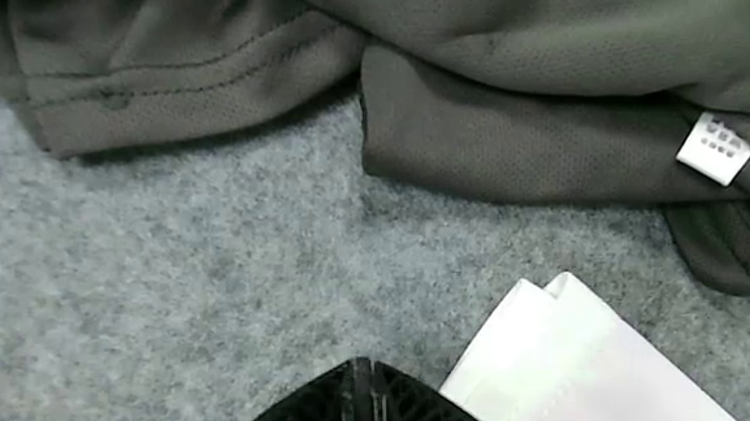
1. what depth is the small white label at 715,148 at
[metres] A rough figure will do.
~0.14 metres
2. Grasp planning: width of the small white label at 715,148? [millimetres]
~14 millimetres
